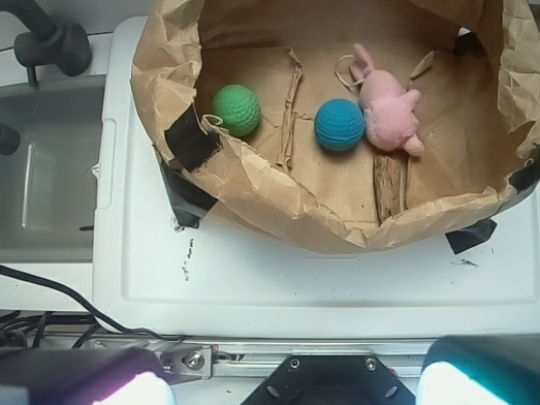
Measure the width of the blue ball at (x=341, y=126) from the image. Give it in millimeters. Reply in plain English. To grasp the blue ball at (x=341, y=126), the gripper must open about 41 mm.
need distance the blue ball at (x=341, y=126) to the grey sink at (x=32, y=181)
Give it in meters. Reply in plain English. As the crow flies, the blue ball at (x=341, y=126) to the grey sink at (x=32, y=181) is 0.29 m.
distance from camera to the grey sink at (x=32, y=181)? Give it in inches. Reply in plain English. The estimated depth of the grey sink at (x=32, y=181) from the camera is 12 in.
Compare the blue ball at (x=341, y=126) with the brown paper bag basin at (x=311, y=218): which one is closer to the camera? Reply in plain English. Between the blue ball at (x=341, y=126) and the brown paper bag basin at (x=311, y=218), the one closer to the camera is the brown paper bag basin.
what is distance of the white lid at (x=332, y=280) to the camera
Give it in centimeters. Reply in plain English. The z-distance from the camera to the white lid at (x=332, y=280) is 28 cm.
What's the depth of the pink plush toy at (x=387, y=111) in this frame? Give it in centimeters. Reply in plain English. The pink plush toy at (x=387, y=111) lies at roughly 26 cm from the camera.
